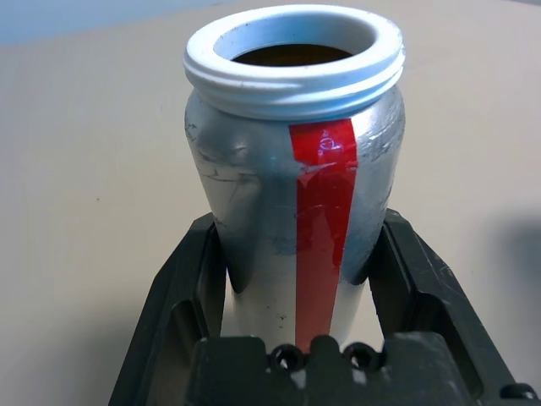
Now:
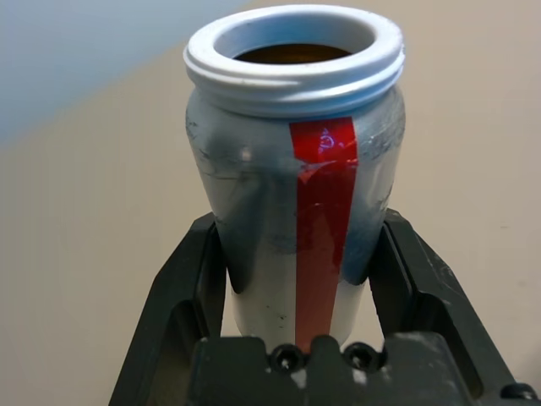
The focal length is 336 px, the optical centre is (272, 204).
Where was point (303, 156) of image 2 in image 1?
moved
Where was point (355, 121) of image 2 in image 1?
moved
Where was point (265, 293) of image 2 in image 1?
on the gripper
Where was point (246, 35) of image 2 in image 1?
moved
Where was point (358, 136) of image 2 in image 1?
moved
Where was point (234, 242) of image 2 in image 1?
on the gripper
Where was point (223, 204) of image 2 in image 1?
on the gripper
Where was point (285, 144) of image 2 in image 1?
moved
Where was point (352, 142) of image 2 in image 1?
moved
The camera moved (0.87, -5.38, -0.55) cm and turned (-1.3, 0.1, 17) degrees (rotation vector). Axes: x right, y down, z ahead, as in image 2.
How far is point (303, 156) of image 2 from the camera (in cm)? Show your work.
Match in image 1: it moved, so can't triangulate
Estimated depth ≈ 6.5 cm
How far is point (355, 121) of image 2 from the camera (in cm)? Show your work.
Match in image 1: it moved, so can't triangulate
Estimated depth ≈ 6.5 cm
